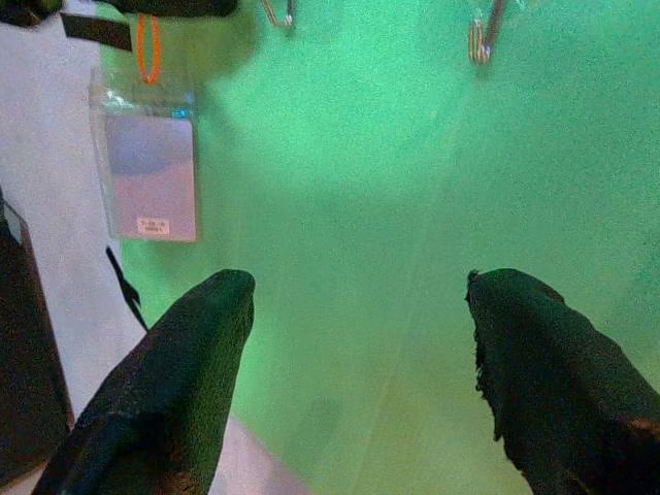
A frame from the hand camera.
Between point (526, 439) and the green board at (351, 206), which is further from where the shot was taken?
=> The more distant is the green board at (351, 206).
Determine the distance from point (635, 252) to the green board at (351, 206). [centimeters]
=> Somewhere around 10.2 cm.
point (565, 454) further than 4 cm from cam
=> Yes.
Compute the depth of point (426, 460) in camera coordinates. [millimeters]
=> Roughly 191 mm from the viewpoint.
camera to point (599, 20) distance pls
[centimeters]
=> The camera is 10.9 cm from point (599, 20).
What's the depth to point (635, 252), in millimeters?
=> Its depth is about 117 mm.
